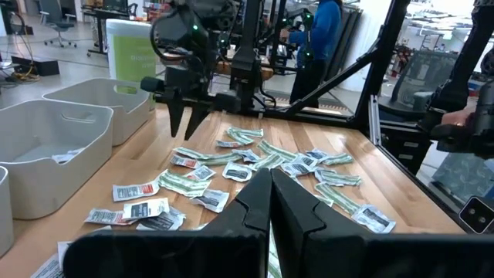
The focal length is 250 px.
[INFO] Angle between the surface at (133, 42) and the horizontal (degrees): 87
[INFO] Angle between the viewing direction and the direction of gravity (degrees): 65
